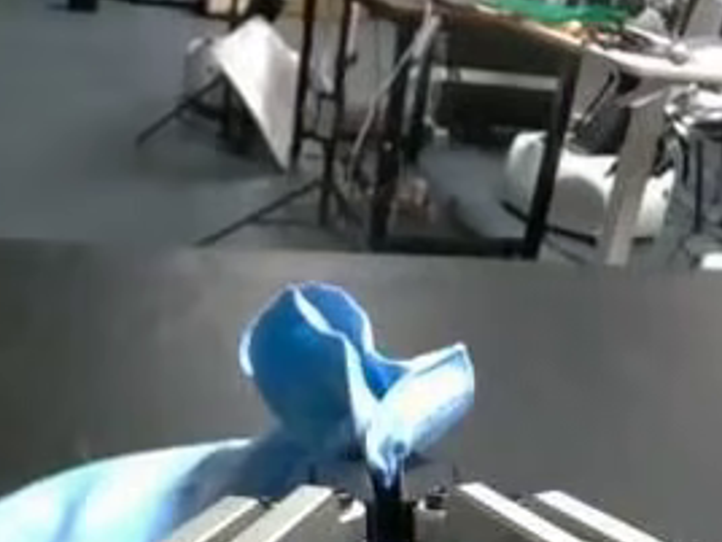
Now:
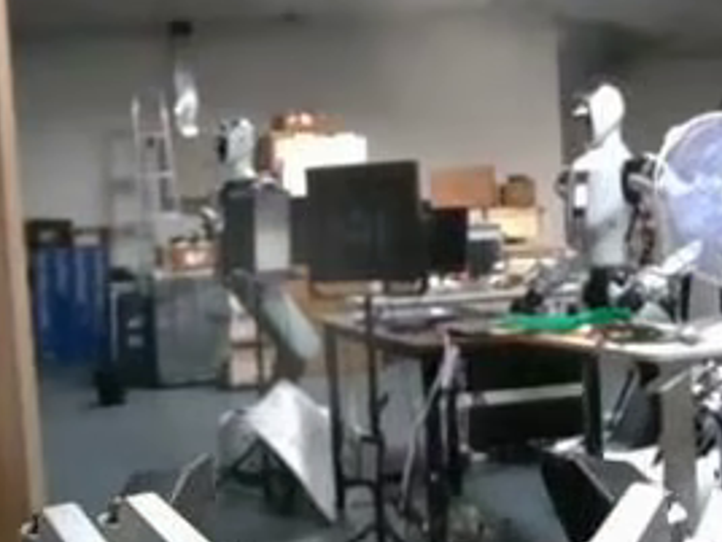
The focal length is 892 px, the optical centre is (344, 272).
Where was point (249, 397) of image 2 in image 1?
[220, 28]
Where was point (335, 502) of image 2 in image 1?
[289, 152]
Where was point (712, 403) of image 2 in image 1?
[682, 126]
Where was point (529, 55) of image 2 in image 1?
out of view
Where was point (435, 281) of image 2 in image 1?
out of view
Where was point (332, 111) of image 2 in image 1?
out of view
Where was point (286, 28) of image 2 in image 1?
out of view
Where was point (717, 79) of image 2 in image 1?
out of view
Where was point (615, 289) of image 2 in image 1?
out of view
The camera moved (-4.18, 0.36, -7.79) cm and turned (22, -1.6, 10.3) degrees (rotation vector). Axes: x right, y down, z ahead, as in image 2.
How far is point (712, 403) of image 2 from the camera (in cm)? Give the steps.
Match in image 1: (682, 126)
Lens distortion: small
Without the rotation = (682, 126) rotated by (-22, 1.6, -10.3) degrees = (710, 410)
Parallax in y = 410 - 403 = 7 px, too small to triangulate
Estimated depth ~ 217.4 cm
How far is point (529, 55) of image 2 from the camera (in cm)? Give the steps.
Match in image 1: out of view, so can't triangulate
Estimated depth ~ 735.9 cm
